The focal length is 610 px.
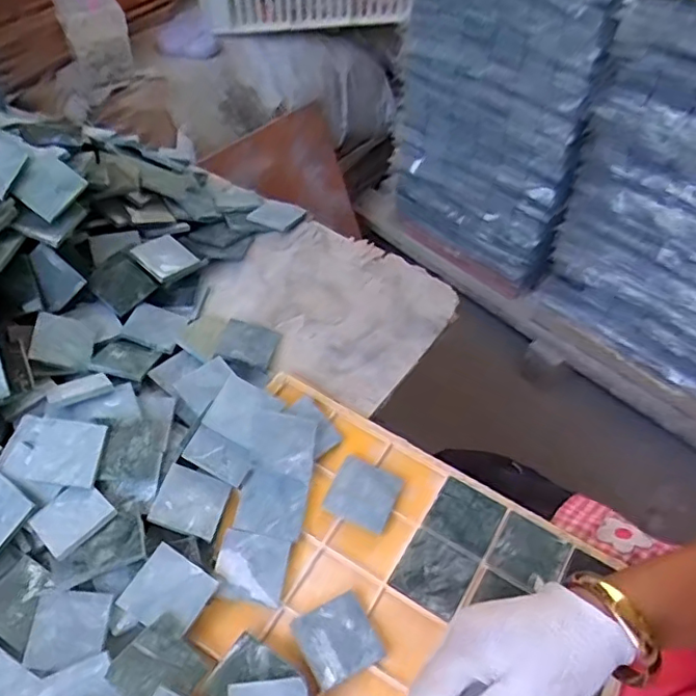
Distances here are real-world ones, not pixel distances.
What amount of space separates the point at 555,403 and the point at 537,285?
0.226 meters

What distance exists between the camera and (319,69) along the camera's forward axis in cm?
119.9

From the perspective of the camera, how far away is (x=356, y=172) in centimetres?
140.8

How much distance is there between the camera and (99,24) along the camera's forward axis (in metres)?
0.923

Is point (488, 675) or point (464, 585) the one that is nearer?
point (488, 675)

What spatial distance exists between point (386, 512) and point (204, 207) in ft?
1.289

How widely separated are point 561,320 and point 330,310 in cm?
70.9

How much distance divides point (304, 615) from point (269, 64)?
999 millimetres

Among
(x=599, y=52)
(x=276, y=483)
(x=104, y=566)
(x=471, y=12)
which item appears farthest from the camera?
(x=471, y=12)

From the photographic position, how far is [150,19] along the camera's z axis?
1.090m

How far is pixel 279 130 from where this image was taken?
1.118 meters

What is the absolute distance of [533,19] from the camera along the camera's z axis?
3.303 feet

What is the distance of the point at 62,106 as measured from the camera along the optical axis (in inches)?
36.71

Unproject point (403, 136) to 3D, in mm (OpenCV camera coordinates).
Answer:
(106, -411, 1259)

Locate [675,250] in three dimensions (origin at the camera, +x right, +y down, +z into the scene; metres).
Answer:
(0.469, -0.135, 0.932)

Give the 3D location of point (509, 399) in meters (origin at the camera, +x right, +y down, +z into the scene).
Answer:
(0.298, 0.099, 1.153)

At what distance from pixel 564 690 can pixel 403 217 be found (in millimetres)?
1154

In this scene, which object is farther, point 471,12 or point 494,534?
point 471,12

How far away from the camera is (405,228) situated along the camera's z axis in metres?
1.372

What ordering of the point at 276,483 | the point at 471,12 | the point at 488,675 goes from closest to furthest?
1. the point at 488,675
2. the point at 276,483
3. the point at 471,12

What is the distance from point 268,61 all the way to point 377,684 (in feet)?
3.436

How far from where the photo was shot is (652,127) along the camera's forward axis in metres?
0.886

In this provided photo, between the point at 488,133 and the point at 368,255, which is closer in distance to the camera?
the point at 368,255
